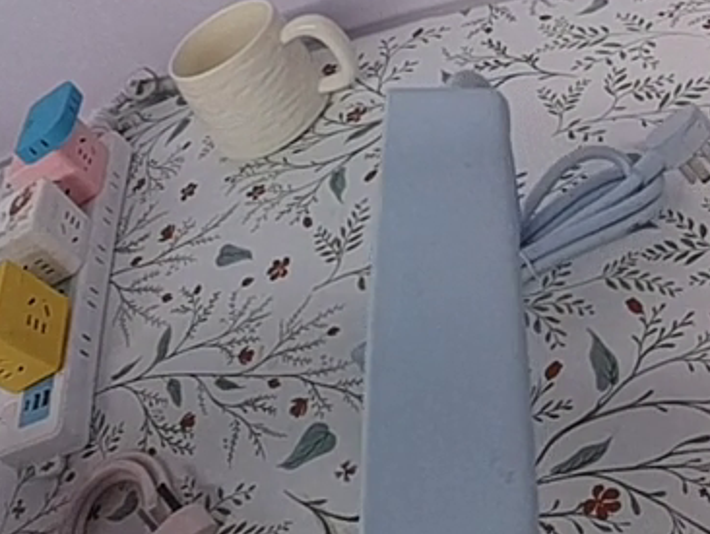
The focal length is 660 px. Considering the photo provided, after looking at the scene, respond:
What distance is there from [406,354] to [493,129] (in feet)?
0.171

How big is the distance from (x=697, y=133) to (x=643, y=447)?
180 mm

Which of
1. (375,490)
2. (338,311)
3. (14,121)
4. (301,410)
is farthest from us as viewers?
(14,121)

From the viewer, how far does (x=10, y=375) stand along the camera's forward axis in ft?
1.324

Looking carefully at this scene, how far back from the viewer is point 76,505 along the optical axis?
0.366 metres

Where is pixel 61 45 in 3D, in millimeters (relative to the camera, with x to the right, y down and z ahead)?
(-316, -232, 633)

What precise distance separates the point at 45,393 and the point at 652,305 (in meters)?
0.375

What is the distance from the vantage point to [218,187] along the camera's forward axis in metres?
0.496

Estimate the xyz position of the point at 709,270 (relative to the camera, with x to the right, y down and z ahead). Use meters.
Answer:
(0.169, 0.001, 0.285)

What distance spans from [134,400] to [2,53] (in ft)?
1.562

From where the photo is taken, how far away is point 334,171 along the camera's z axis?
445 mm

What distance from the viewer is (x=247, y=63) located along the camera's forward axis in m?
0.429

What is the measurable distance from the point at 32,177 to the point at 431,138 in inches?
17.69

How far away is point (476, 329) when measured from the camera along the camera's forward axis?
10.8 centimetres

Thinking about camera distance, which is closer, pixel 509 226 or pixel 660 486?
pixel 509 226

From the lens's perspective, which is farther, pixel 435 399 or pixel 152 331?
pixel 152 331

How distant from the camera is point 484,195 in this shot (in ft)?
0.401

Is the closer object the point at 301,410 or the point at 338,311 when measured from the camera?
the point at 301,410

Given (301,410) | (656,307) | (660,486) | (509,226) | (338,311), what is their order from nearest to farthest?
(509,226), (660,486), (656,307), (301,410), (338,311)

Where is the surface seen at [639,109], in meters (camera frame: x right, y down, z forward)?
(0.167, -0.095, 0.360)

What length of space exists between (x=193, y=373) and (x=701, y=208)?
307 millimetres

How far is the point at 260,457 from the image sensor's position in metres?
0.342

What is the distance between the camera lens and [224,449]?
1.166ft
